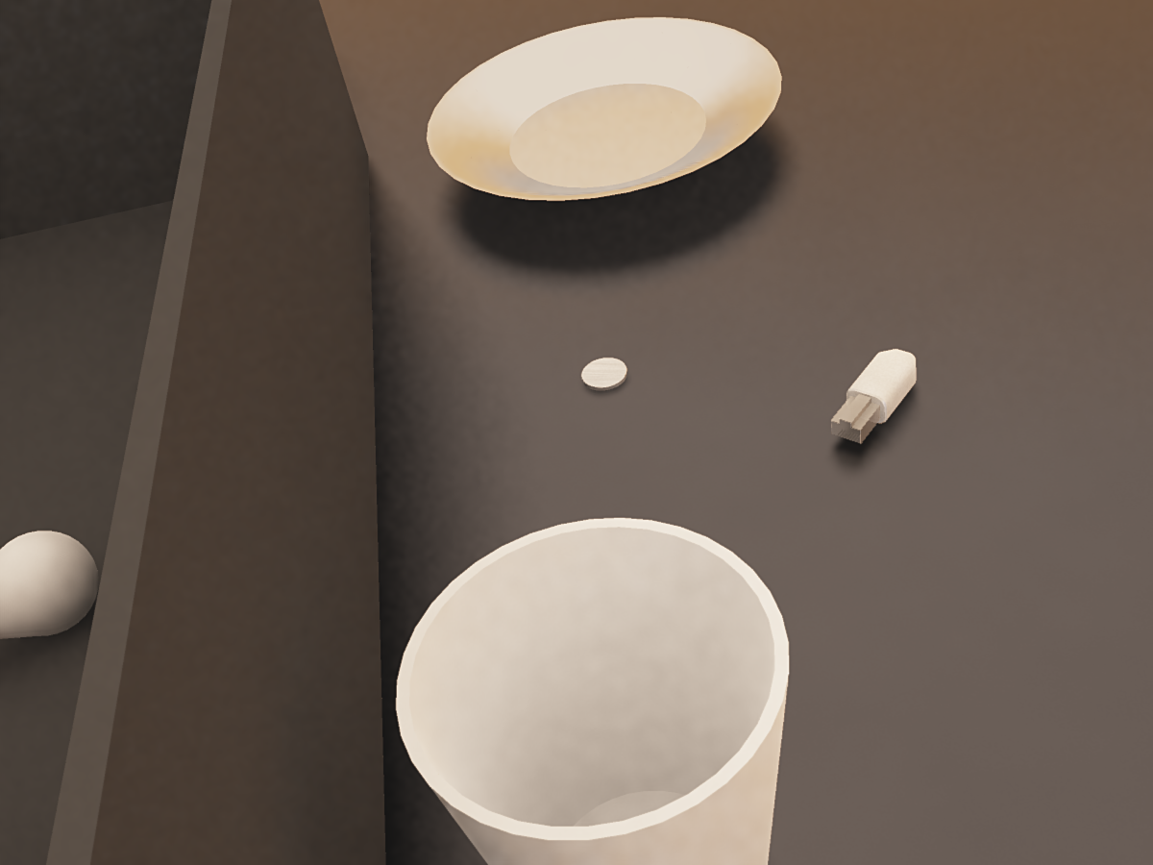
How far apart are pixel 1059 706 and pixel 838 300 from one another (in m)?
0.207

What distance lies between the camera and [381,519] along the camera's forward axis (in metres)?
0.487

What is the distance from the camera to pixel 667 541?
12.64 inches

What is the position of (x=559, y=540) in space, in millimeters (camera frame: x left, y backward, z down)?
(4, -327, 27)

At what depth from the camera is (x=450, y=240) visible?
24.35 inches

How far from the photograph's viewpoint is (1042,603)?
408mm

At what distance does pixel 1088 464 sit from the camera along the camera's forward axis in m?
0.446

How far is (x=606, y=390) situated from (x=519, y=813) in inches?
8.15

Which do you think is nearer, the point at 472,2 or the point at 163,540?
the point at 163,540

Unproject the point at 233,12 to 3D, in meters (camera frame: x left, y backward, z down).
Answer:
(0.111, -0.429, -0.136)

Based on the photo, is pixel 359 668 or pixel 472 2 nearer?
pixel 359 668

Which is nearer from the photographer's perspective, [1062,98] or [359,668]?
[359,668]

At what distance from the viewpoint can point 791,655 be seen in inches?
16.12

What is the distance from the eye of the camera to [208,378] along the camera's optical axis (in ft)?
1.014

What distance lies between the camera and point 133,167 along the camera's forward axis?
67.3cm

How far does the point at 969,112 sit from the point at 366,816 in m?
0.435

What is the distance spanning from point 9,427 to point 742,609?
0.381 meters
